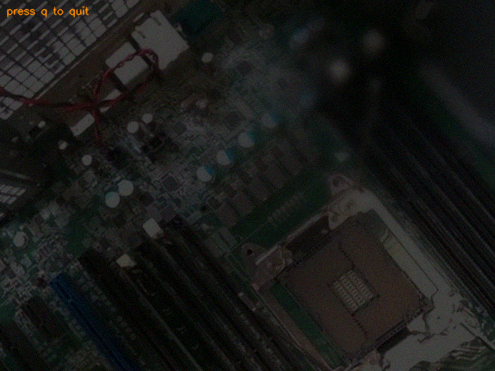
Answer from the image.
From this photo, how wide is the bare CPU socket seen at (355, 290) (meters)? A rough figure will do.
0.05

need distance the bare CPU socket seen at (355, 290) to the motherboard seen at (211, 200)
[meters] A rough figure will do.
0.09

